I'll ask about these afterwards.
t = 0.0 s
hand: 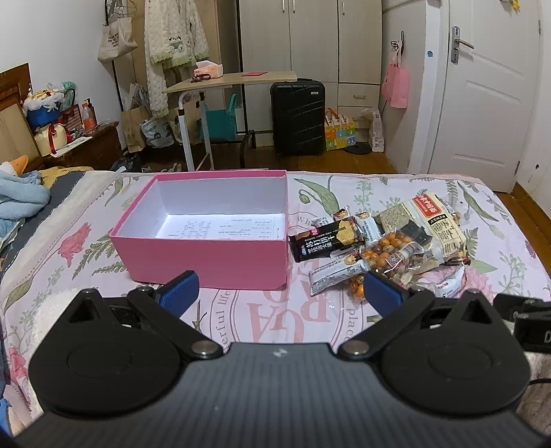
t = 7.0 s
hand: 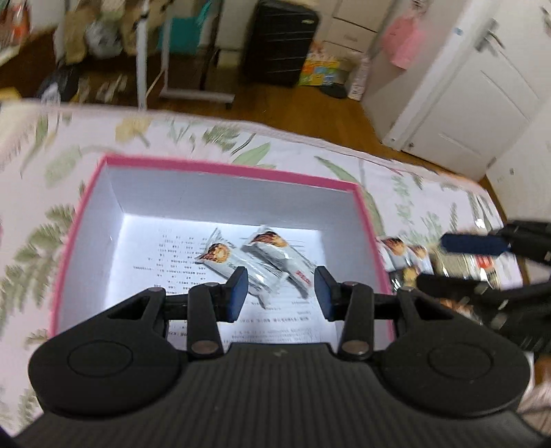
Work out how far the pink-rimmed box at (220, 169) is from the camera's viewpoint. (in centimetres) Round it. 26cm
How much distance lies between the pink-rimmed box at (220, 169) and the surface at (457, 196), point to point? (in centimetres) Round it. 59cm
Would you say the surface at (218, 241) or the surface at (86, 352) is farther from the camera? the surface at (218, 241)
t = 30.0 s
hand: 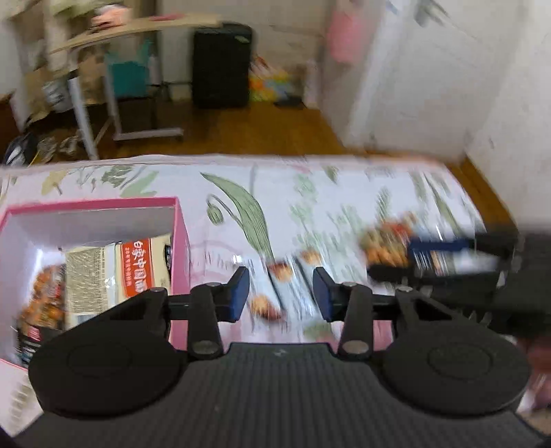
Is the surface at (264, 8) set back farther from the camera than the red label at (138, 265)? yes
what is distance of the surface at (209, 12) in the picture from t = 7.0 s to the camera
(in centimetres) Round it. 106cm
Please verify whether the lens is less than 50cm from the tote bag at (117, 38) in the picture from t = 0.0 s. no
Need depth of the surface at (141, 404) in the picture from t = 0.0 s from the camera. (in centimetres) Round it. 4cm
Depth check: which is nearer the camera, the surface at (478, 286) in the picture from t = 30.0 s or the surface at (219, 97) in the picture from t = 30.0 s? the surface at (478, 286) in the picture from t = 30.0 s
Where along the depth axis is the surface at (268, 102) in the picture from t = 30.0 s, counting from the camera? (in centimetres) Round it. 165cm
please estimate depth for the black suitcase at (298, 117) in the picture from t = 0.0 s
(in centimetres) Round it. 167cm
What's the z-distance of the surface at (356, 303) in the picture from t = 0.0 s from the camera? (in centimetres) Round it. 37cm
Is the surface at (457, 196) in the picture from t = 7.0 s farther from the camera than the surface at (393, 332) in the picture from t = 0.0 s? yes
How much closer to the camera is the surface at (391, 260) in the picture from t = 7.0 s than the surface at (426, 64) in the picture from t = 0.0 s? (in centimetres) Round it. 71cm
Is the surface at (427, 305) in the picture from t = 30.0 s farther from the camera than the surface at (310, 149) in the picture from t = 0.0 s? no
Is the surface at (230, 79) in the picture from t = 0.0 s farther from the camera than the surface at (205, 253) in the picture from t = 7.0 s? yes
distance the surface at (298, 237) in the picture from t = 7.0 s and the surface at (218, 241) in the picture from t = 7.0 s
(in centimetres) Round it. 11cm
